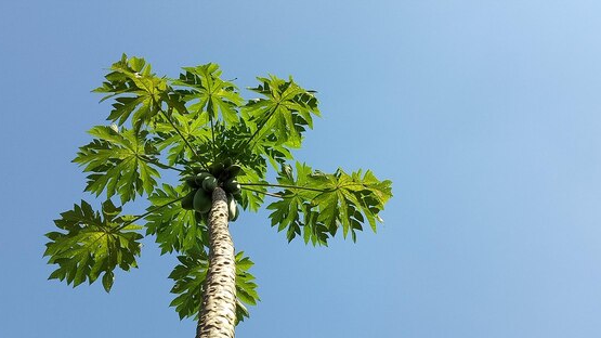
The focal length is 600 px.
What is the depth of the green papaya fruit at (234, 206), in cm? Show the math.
Endpoints: (231, 195), (233, 221)
Real size ≈ 28.2 cm
Size in pixels = √((233 - 231)² + (221 - 195)²) = 26 px
Distance from the camera = focal length · real size / size in pixels = 600 · 28.2 / 26 = 650.8 cm
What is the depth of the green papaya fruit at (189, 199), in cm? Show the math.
Endpoints: (192, 190), (188, 210)
Real size ≈ 21.4 cm
Size in pixels = √((192 - 188)² + (210 - 190)²) = 20 px
Distance from the camera = focal length · real size / size in pixels = 600 · 21.4 / 20 = 642.0 cm
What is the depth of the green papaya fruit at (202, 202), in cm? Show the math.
Endpoints: (201, 188), (201, 213)
Real size ≈ 25.8 cm
Size in pixels = 213 - 188 = 25 px
Distance from the camera = focal length · real size / size in pixels = 600 · 25.8 / 25 = 619.2 cm
